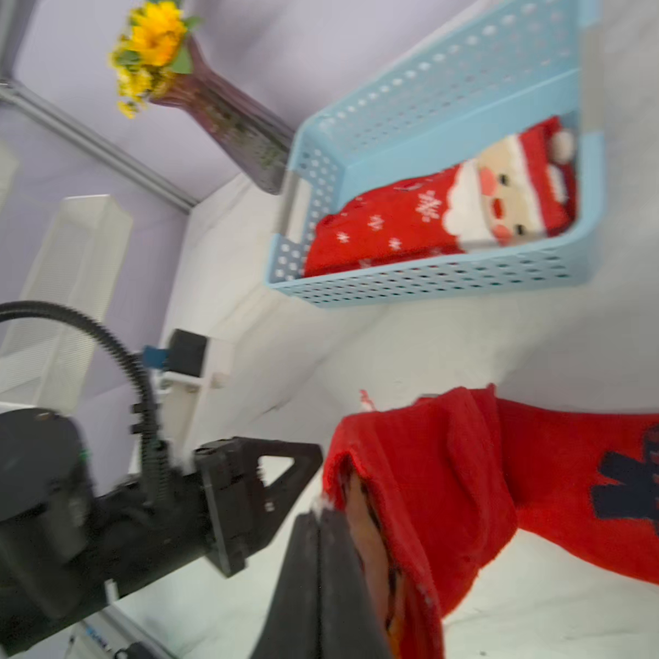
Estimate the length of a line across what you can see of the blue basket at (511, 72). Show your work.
Real size: about 21.9 cm
Edges: (429, 47), (436, 297)
Size in the image = sqrt((436 - 429)^2 + (297 - 47)^2) = 250 px
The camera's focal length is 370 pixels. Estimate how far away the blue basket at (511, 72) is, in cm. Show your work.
Distance from the camera = focal length * real size / size in the image = 370 * 21.9 / 250 = 32.4 cm
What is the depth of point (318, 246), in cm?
41.6
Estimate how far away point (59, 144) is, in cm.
69.0
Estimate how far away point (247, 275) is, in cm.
59.9
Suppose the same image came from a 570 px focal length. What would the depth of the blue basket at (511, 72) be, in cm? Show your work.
Distance from the camera = focal length * real size / size in the image = 570 * 21.9 / 250 = 49.9 cm
